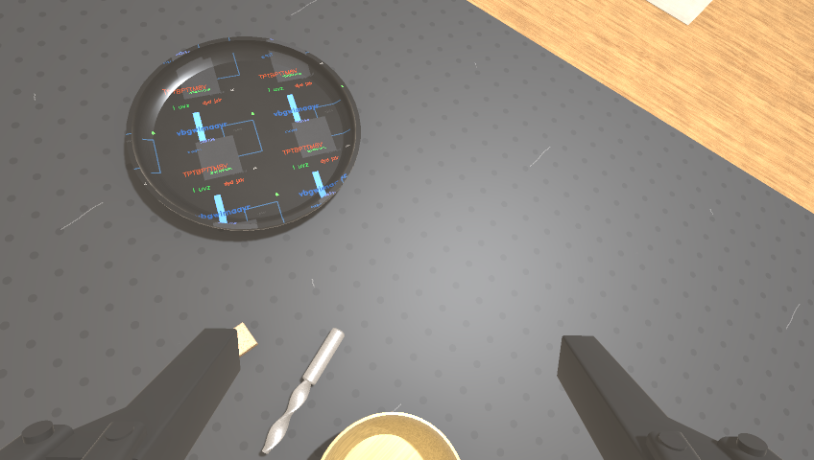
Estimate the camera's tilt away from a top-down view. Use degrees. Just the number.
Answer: 23
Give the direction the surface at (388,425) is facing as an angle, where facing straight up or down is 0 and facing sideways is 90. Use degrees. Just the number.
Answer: 53
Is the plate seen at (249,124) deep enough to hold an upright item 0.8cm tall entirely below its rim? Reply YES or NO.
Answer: YES.
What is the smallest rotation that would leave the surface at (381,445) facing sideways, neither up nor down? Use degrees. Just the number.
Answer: 90
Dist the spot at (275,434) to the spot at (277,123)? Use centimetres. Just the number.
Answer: 21.3
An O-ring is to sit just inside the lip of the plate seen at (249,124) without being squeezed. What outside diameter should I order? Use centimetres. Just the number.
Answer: 15.1
